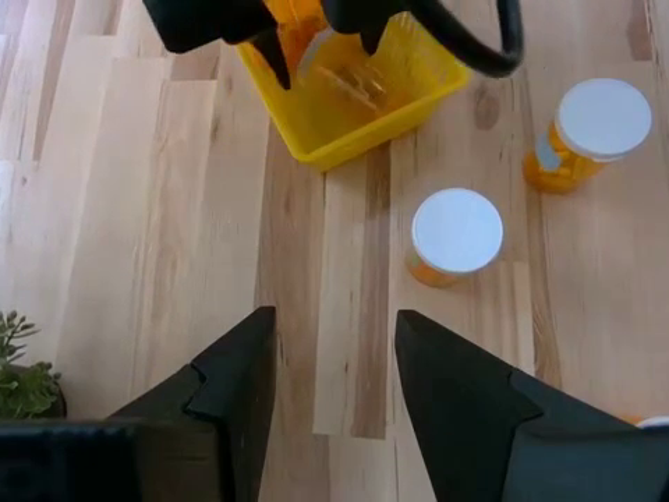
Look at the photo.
Supposing the image were spun a quarter turn twice, would the bottle at (x=600, y=127) lie to the left or right of the round white cap at (x=457, y=223)? Answer: left
Would a block dropped immediately to the image-left of the round white cap at (x=457, y=223) crowd the space between the round white cap at (x=457, y=223) and the bottle at (x=600, y=127)? Answer: no
